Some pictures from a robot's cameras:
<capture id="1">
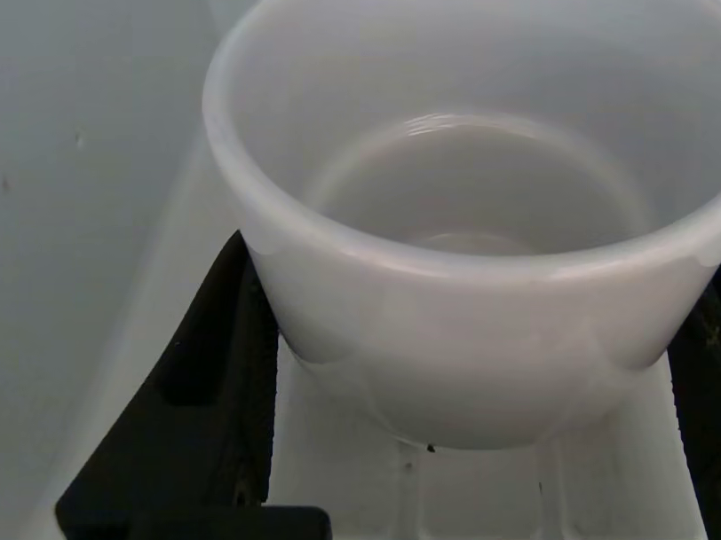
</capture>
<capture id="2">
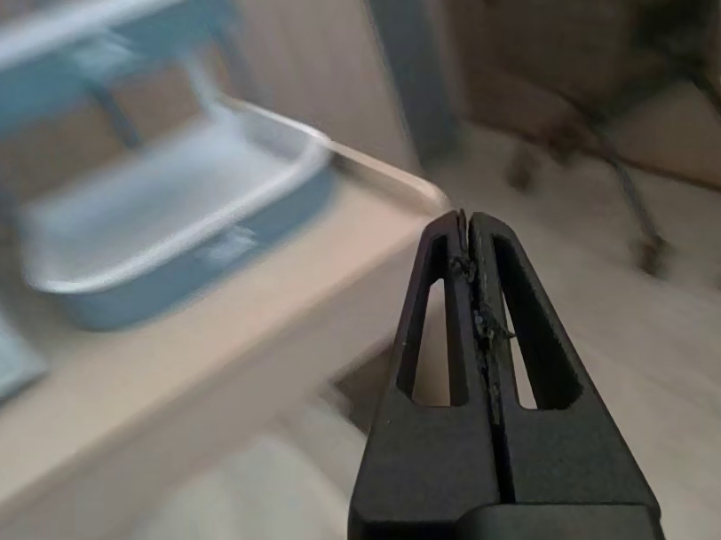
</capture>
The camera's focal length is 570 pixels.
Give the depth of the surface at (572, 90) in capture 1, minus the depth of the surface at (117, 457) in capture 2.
-38.8 cm.
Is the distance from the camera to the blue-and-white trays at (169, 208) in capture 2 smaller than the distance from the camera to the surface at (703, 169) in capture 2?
Yes.
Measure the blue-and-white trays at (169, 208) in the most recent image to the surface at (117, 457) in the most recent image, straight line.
Approximately 36.4 cm.
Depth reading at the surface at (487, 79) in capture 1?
Approximately 11.9 cm.
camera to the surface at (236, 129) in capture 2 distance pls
Approximately 92.0 cm.
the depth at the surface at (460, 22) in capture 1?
Approximately 11.1 cm.
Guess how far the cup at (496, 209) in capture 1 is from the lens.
Approximately 13.6 cm.
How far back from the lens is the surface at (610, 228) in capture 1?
Approximately 11.8 cm.
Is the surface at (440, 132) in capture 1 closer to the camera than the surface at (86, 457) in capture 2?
Yes.
